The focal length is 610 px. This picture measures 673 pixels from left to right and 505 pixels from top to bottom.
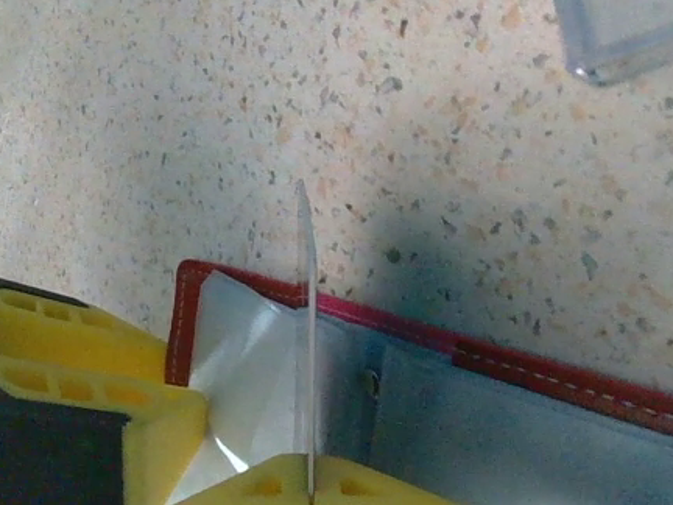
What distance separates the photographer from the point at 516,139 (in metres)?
0.11

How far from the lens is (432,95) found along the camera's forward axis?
0.12m

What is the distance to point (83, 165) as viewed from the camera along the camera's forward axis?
25.2 centimetres

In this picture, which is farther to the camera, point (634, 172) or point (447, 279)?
point (447, 279)

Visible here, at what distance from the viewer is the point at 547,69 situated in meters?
0.11

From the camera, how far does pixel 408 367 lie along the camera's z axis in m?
0.13

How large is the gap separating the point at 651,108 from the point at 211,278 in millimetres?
121

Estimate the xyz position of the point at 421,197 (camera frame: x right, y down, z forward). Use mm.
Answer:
(17, -11, 128)

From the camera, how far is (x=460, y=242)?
121 mm

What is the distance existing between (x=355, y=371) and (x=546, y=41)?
0.08 m

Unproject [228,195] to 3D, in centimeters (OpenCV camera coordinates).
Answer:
(-3.2, -1.7, 17.7)

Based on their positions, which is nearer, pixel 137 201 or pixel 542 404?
pixel 542 404

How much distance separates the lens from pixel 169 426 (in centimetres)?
14.9

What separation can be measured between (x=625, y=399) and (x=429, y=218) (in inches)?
1.94

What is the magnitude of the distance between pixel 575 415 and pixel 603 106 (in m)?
0.05

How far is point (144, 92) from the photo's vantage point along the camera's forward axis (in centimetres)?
21.2

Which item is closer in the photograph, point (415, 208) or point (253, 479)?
point (253, 479)
